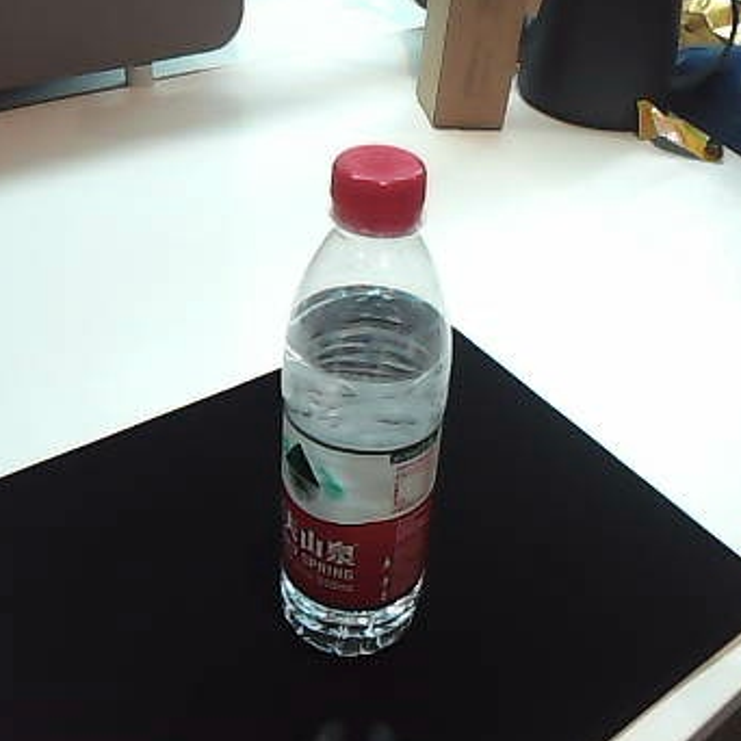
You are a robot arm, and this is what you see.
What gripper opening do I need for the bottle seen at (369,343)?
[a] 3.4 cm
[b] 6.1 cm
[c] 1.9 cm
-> [b]
